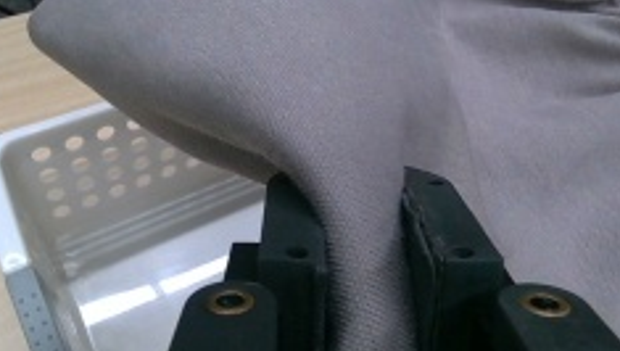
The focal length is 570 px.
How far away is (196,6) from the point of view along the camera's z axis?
0.09 m

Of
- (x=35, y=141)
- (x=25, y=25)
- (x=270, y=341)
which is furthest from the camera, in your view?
(x=25, y=25)

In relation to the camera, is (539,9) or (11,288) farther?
(11,288)

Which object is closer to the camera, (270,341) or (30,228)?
(270,341)

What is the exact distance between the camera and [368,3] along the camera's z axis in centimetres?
11.5

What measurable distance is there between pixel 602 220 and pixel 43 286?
197 millimetres

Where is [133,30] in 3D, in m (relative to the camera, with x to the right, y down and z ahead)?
(-0.029, -0.024, 0.093)

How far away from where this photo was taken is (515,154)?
155 mm

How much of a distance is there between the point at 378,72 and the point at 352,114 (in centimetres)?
1.4

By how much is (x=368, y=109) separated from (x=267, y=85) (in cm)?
1.9

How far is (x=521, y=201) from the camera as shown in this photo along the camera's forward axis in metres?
0.15

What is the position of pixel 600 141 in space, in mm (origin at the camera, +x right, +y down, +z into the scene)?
(81, -10, 160)

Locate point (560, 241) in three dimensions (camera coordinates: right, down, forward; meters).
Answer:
(0.061, 0.016, 0.139)

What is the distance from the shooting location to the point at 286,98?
0.09 m

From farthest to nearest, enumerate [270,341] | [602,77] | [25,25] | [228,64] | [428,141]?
1. [25,25]
2. [602,77]
3. [428,141]
4. [228,64]
5. [270,341]

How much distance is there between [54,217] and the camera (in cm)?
28.9

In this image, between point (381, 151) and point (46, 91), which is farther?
point (46, 91)

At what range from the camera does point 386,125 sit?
0.327 feet

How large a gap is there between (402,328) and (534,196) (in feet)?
0.26

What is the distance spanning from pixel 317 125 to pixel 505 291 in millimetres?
38

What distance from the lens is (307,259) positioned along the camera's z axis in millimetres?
76

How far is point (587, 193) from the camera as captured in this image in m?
0.15

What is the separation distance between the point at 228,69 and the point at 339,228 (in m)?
0.03
